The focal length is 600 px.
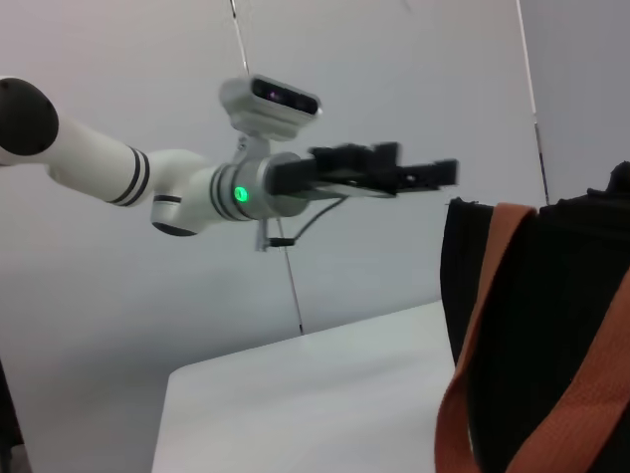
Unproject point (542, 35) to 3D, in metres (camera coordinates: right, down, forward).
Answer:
(0.325, -0.287, 0.865)

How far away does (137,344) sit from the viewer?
844 mm

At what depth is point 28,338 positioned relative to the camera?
82.3 cm

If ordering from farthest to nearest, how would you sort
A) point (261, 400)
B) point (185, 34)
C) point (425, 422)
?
point (185, 34) → point (261, 400) → point (425, 422)

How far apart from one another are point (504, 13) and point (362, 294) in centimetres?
45.5

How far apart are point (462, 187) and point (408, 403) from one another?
412 mm

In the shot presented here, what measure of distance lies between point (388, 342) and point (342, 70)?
0.382 meters

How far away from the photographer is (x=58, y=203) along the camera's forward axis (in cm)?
80.9

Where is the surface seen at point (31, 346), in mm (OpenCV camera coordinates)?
(-382, 148, 825)

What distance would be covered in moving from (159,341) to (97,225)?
0.180 metres

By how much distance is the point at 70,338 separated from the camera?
0.830m

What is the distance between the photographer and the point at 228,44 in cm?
82.2

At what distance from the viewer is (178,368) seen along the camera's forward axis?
84.2 cm

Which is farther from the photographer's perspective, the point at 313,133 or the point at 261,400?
the point at 313,133

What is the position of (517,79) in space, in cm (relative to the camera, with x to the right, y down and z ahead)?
(29.8, -23.2, 89.1)

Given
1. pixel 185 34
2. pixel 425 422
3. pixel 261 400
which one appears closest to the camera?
pixel 425 422

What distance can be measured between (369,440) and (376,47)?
1.814ft

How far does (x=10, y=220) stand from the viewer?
2.629ft

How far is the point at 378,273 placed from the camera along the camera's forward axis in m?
0.888

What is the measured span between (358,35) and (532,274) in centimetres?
62.1

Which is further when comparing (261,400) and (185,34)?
(185,34)

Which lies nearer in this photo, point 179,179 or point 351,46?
point 179,179

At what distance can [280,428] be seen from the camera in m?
0.587
